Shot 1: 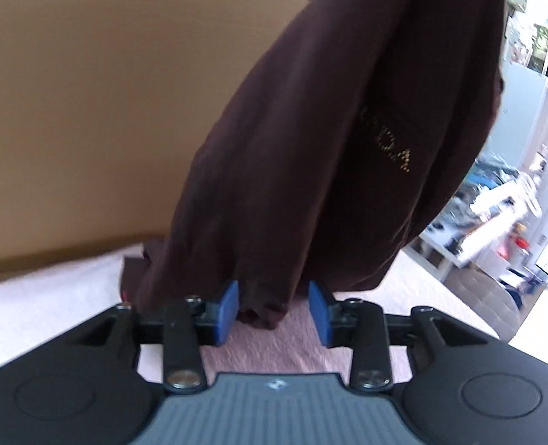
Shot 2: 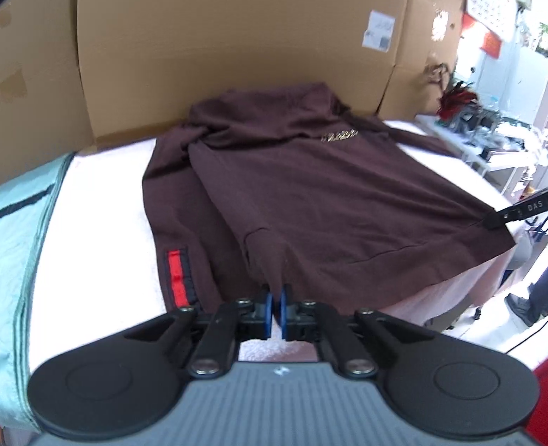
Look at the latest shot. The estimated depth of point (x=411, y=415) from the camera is 4cm.
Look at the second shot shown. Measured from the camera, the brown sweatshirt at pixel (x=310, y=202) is 31cm away.
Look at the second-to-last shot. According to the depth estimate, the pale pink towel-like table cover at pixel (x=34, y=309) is 31cm from the camera.
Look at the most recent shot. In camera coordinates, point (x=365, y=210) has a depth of 31cm.
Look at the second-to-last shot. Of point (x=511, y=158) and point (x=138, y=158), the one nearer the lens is point (x=138, y=158).
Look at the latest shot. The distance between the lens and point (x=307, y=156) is 39cm.
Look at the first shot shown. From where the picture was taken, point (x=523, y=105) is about 86cm away.
